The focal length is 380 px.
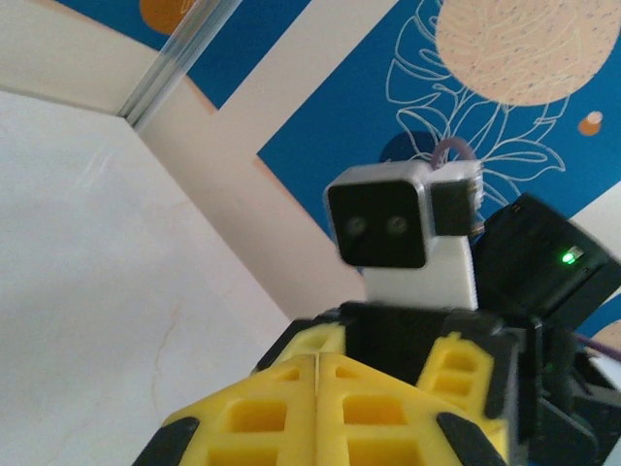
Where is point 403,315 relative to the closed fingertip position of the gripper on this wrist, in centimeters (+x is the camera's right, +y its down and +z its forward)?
(3.8, 0.2, 7.1)

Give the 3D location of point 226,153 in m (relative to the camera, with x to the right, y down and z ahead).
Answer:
(-0.157, -0.142, 0.707)

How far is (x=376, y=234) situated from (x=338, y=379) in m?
0.095

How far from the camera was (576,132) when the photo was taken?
1.771ft

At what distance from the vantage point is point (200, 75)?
27.85 inches

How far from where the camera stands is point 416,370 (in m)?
0.161

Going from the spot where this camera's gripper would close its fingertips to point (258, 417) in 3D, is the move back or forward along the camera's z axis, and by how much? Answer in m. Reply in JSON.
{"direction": "back", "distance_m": 0.021}

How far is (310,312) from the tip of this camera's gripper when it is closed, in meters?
0.604

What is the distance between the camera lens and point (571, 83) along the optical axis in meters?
0.537

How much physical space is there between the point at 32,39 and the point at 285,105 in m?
0.366

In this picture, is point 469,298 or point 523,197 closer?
point 469,298

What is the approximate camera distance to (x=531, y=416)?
145 mm

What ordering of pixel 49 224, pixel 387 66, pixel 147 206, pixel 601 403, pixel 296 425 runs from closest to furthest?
pixel 296 425 → pixel 601 403 → pixel 49 224 → pixel 147 206 → pixel 387 66

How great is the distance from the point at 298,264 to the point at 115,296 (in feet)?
1.106

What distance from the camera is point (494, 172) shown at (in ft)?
1.890

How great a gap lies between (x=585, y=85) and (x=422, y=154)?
9.35 inches

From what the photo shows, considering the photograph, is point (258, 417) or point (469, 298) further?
point (469, 298)

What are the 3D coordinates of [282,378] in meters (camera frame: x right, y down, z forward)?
(-0.006, 0.031, 0.079)

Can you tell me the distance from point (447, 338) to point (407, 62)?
55.9cm

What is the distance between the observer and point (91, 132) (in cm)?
58.2

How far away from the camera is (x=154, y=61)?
686 mm

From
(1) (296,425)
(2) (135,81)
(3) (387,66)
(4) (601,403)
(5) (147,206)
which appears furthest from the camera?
(2) (135,81)

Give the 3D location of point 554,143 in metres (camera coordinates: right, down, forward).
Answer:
(0.353, -0.127, 0.549)

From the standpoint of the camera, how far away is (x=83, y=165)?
20.19 inches

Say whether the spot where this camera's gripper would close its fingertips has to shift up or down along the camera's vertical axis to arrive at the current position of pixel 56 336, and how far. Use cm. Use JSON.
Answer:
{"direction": "down", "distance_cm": 5.7}

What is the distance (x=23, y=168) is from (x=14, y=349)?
0.233 metres

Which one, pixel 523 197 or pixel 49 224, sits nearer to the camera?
pixel 523 197
